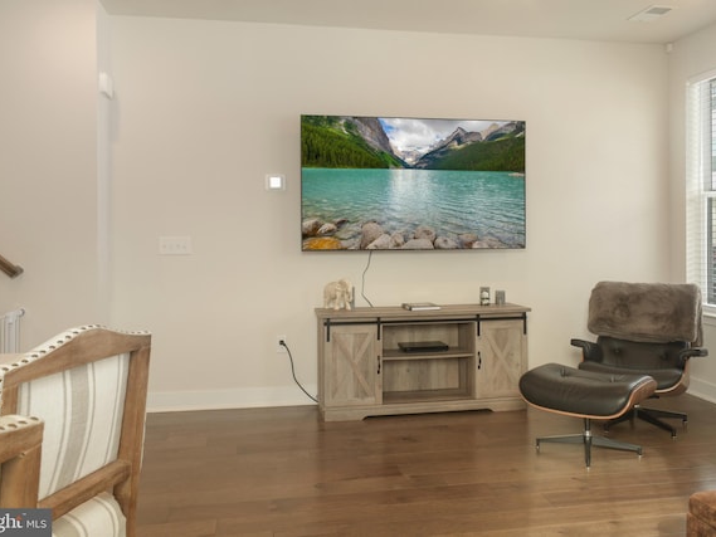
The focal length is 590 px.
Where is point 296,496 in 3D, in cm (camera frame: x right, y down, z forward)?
(-29, 107, 276)

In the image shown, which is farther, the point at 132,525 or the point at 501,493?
the point at 501,493

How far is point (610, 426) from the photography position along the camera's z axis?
12.3 feet

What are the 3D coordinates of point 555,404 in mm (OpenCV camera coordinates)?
(1063, 731, 3155)

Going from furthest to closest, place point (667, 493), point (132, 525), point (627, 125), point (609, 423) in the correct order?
point (627, 125), point (609, 423), point (667, 493), point (132, 525)

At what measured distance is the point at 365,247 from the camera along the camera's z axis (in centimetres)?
421

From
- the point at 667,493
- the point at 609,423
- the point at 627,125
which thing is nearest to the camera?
the point at 667,493

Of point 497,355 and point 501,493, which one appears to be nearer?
point 501,493

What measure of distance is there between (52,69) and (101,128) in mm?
433

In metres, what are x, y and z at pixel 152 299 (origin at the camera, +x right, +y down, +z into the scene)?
(-1.44, 0.22, 4.17)

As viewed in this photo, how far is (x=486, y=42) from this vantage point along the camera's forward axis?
4.49 m

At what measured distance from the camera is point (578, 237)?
15.3 feet

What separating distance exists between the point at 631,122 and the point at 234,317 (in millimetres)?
3480

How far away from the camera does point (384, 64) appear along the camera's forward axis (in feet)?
14.3

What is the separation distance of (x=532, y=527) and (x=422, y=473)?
69 cm

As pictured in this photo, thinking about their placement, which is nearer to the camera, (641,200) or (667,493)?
(667,493)

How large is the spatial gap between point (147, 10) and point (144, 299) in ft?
6.46

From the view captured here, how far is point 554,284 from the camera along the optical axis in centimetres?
463

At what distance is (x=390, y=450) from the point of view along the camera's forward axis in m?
3.34

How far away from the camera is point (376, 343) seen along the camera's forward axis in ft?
13.0

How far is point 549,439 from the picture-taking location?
334 cm

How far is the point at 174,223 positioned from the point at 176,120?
28.4 inches

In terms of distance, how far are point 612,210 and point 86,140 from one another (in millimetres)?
3887
